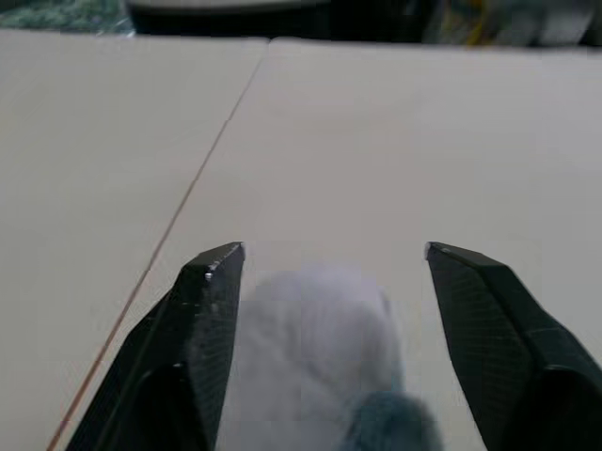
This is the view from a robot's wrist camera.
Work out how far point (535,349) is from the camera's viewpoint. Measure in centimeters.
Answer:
5.8 centimeters
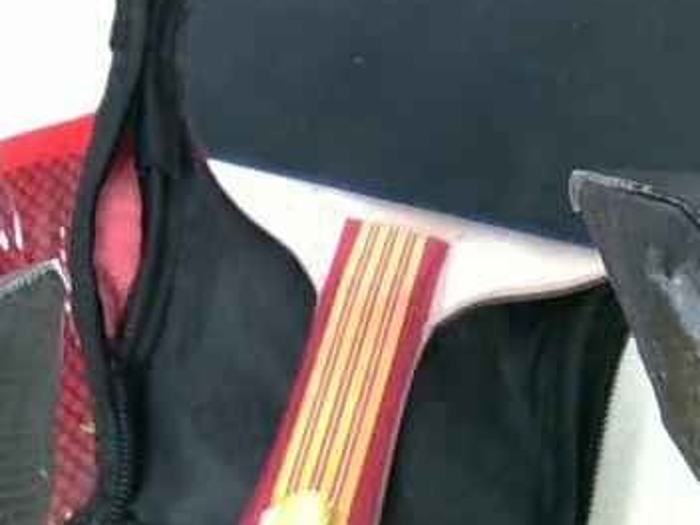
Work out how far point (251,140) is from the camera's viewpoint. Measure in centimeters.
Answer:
20.2 centimeters
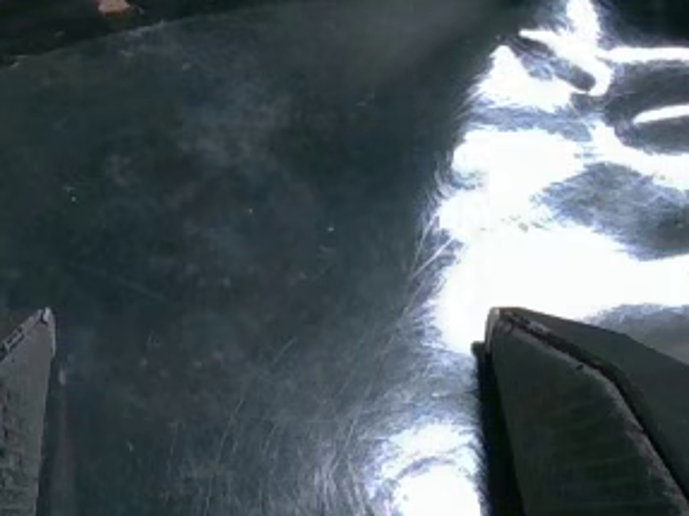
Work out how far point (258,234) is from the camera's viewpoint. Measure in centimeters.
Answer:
11.9 centimeters
